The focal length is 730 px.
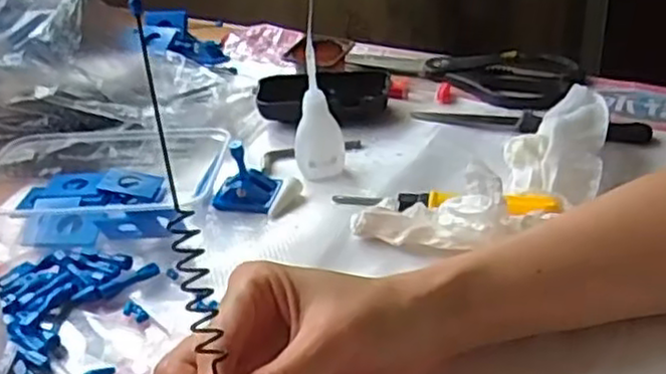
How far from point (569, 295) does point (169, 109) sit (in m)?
0.33

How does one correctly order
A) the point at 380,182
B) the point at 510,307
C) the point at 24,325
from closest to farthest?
the point at 510,307, the point at 24,325, the point at 380,182

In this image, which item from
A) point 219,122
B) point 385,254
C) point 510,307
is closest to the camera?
point 510,307

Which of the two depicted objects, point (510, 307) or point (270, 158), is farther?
point (270, 158)

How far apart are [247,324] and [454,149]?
11.35 inches

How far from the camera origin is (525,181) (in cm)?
49.4

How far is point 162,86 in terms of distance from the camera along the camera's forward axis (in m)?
0.62

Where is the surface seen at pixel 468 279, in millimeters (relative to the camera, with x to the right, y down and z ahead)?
(65, 44, 349)

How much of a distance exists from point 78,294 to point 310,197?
0.17 metres

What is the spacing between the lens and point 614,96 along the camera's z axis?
612mm

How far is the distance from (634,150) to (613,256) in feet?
0.67

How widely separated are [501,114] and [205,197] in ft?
0.82

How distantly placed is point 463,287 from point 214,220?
21.5cm

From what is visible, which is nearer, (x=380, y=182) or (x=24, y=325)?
(x=24, y=325)

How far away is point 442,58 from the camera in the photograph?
661 mm

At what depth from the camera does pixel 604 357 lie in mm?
373

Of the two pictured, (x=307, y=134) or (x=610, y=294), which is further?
(x=307, y=134)

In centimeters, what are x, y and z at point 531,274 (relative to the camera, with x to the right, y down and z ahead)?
(9.7, 4.3, 35.7)

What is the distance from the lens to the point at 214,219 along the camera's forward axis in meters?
0.51

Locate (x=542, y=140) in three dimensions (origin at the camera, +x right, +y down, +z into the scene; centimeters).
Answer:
(14.4, -3.2, 50.4)

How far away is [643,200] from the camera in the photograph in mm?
384

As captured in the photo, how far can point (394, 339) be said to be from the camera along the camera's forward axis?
31.9cm

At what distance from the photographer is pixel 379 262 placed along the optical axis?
18.09 inches
